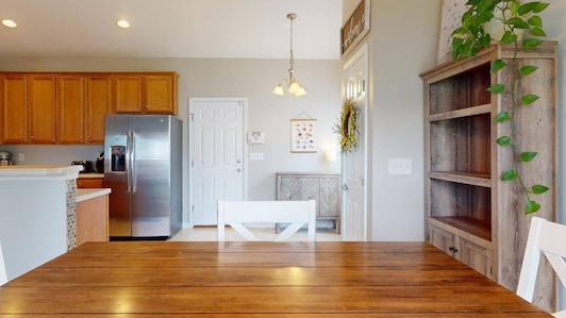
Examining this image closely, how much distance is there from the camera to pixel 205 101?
4.80 m

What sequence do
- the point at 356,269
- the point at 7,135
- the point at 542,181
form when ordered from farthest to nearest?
the point at 7,135 > the point at 542,181 > the point at 356,269

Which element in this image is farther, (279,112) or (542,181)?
(279,112)

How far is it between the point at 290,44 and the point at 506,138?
3.32 m

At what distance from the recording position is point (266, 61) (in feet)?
15.9

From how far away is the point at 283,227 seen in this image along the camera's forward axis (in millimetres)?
4755

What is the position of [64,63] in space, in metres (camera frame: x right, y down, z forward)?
(-3.20, -1.40, 4.62)

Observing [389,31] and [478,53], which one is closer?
[478,53]

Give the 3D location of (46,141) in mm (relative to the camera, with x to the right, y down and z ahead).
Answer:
(-3279, -237, 4404)

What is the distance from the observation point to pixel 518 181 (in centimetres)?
167

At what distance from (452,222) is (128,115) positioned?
12.4ft

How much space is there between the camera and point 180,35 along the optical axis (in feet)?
13.8

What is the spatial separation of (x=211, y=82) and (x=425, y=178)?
347cm

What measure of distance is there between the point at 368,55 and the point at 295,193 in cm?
252

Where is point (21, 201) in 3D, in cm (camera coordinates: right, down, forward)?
(-171, 28, 209)

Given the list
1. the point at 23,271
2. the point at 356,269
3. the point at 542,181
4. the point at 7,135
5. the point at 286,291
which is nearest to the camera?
the point at 286,291

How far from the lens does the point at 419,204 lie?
2.35 metres

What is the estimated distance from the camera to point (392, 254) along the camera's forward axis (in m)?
1.24

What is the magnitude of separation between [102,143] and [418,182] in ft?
13.3

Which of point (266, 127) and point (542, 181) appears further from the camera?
point (266, 127)

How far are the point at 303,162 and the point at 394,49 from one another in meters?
2.80

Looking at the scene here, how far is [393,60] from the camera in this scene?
2.30m

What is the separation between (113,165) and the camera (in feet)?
13.3
